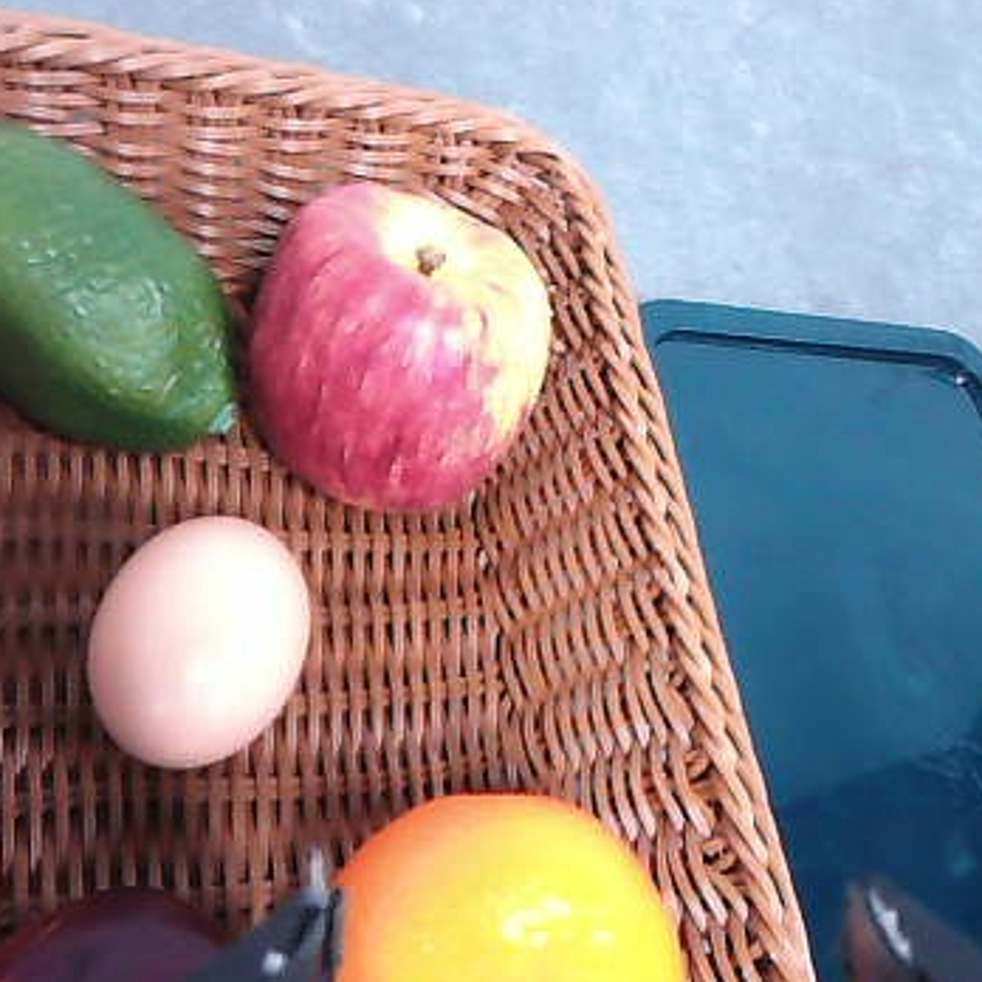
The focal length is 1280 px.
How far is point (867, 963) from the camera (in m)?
0.12
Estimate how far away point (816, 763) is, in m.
0.38
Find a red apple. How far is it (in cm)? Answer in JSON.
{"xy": [404, 317], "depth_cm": 28.5}
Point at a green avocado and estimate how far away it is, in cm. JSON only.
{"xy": [46, 277], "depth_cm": 27.4}
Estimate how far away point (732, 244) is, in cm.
46.8
